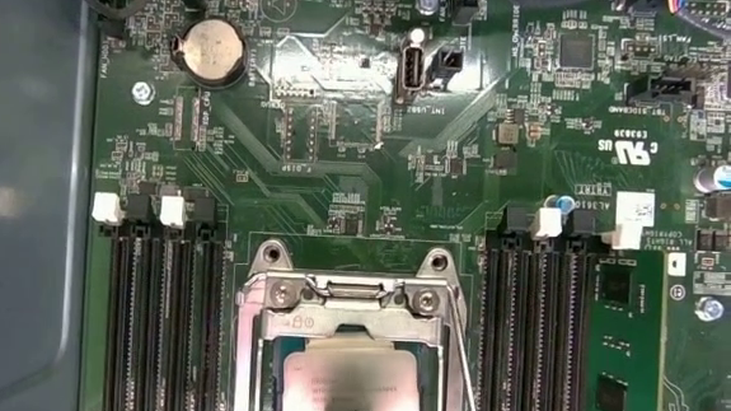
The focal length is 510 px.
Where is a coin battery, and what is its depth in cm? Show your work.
Pixel: (207, 48)
Endpoints: (188, 28), (238, 78)
Size in the image = sqrt((238 - 188)^2 + (78 - 28)^2) = 71 px
Physical size: about 2.3 cm
Distance from the camera = focal length * physical size / size in the image = 510 * 2.3 / 71 = 16.5 cm
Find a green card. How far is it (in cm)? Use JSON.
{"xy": [619, 393], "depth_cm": 14.8}
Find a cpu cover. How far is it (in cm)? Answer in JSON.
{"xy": [350, 304], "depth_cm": 16.3}
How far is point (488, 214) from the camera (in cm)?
17.0
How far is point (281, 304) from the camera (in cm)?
16.2
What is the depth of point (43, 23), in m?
0.14
